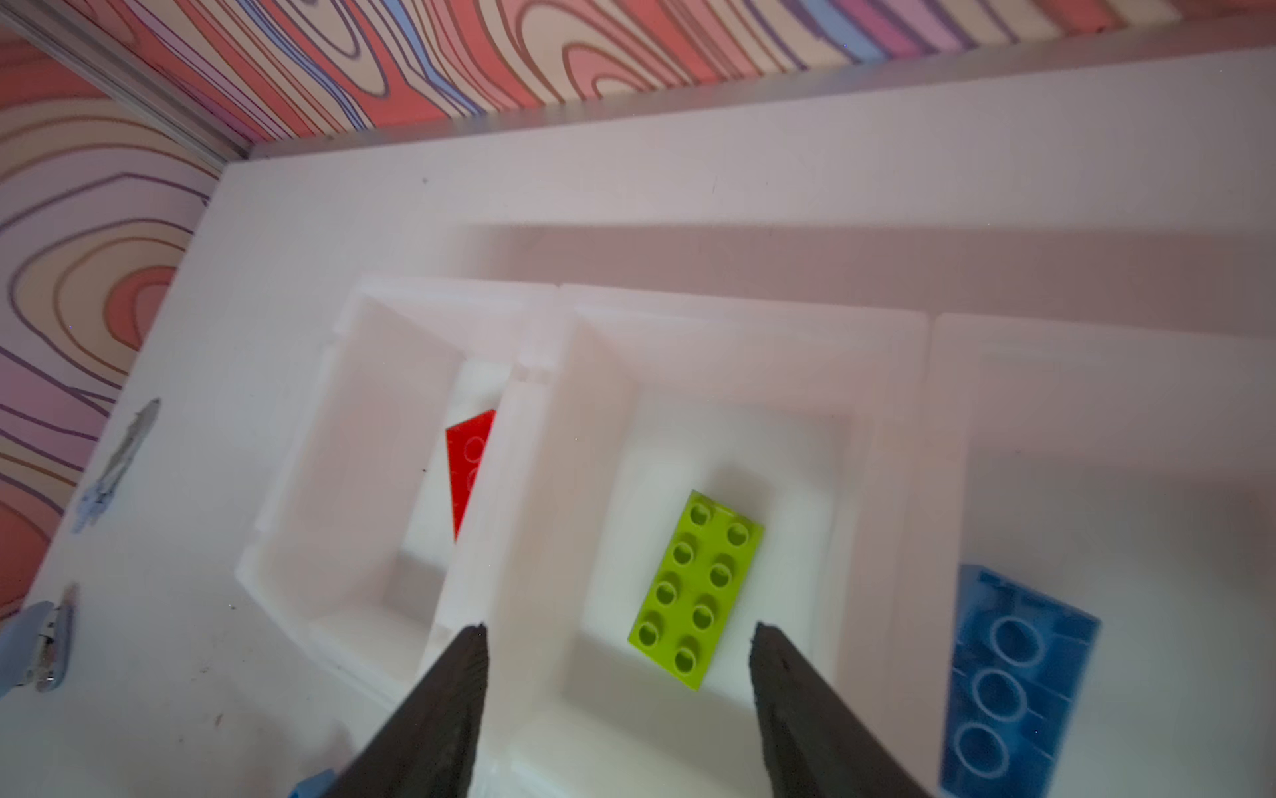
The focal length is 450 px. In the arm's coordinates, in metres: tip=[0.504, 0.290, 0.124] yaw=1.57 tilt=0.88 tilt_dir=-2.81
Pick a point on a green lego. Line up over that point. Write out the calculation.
Green lego: pixel (702, 572)
Going straight down, the gripper lands at: (695, 614)
Offset right in the picture ≈ 0.004 m
Offset up in the picture ≈ 0.014 m
Picture right, in the arm's axes = (cos(yaw), sin(yaw)) = (cos(1.57), sin(1.57)) = (0.001, 1.000)
Picture up, in the arm's axes = (-sin(yaw), cos(yaw)) = (-1.000, 0.001)
Move = offset right × picture right + offset up × picture up = 0.004 × (0.001, 1.000) + 0.014 × (-1.000, 0.001) = (-0.014, 0.004) m
Goal = tip + move = (0.504, 0.290) + (-0.014, 0.004) = (0.490, 0.294) m
Length of the move = √((-0.014)² + 0.004²) = 0.015 m
Already lined up (within 0.02 m)? 0.015 < 0.02, so yes
